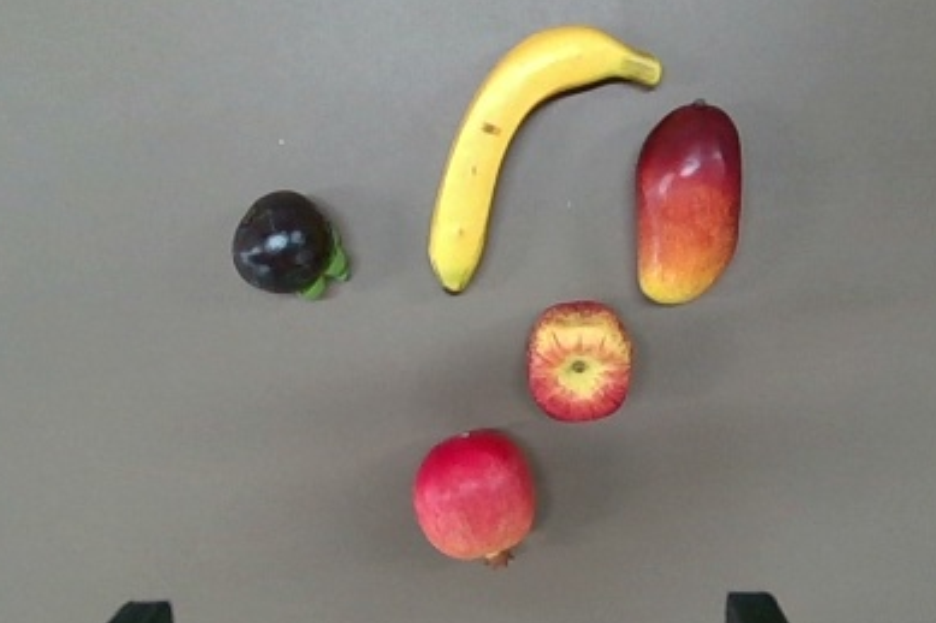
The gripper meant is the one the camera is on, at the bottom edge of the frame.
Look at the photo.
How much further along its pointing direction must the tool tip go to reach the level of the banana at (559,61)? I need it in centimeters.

40.3 cm

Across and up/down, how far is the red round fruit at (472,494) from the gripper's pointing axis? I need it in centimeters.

1.6 cm to the left, 11.0 cm down

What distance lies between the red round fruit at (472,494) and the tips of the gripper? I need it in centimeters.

40.6 cm

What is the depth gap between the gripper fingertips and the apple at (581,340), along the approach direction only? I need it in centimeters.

38.8 cm

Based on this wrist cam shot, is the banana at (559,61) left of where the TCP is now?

no

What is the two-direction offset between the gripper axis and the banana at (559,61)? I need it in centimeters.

3.6 cm to the right, 14.8 cm up

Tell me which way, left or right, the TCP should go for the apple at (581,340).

right

